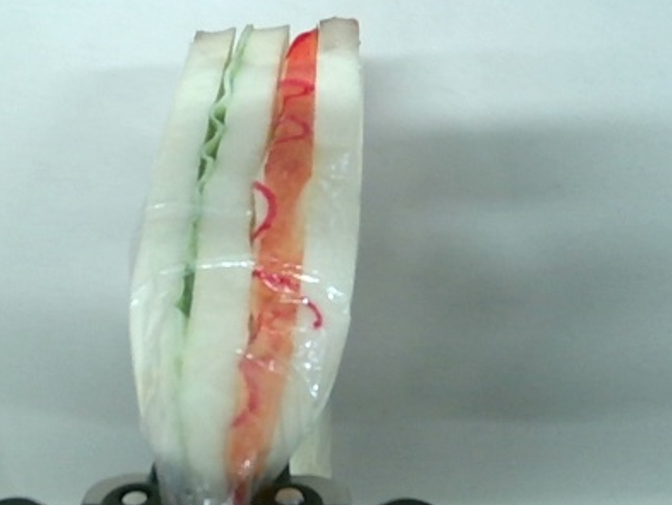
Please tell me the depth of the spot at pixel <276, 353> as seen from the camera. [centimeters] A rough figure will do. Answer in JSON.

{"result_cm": 13}

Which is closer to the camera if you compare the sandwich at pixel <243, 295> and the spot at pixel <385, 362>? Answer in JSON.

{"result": "sandwich at pixel <243, 295>"}

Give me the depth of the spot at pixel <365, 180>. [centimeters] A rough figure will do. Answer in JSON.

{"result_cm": 26}

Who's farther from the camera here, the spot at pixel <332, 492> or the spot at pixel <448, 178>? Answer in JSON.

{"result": "spot at pixel <448, 178>"}

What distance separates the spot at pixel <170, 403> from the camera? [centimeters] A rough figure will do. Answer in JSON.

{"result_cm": 12}

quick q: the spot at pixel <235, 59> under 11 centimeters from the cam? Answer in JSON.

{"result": false}

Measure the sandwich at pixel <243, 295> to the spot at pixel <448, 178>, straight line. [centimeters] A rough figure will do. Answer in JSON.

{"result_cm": 15}

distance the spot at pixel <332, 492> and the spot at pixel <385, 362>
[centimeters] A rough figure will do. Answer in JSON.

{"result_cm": 16}

